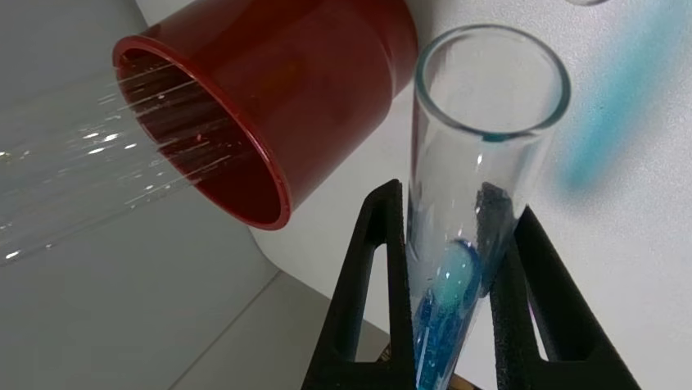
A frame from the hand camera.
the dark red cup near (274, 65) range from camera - 17.3 cm
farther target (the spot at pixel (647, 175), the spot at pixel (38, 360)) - The spot at pixel (38, 360)
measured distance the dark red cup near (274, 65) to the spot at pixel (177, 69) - 5.4 cm
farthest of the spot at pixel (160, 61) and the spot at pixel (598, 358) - The spot at pixel (160, 61)
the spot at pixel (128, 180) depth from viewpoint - 41.7 cm
